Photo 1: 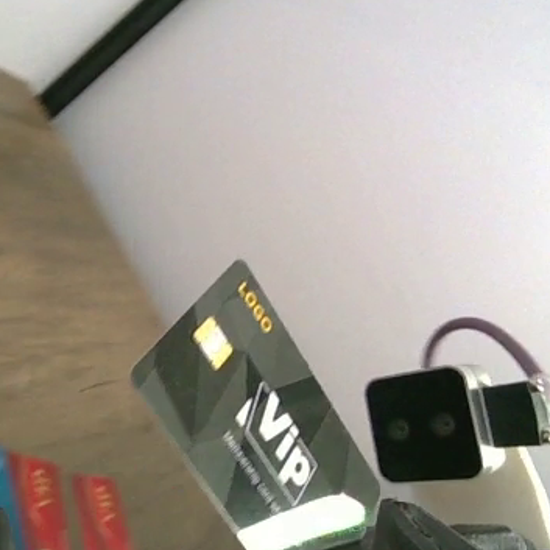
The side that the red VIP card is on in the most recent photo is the left.
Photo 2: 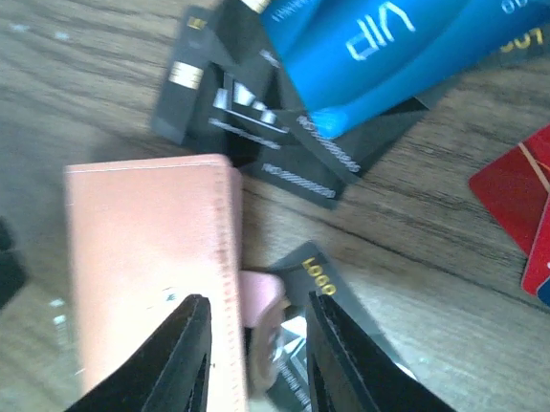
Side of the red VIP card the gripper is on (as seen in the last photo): left
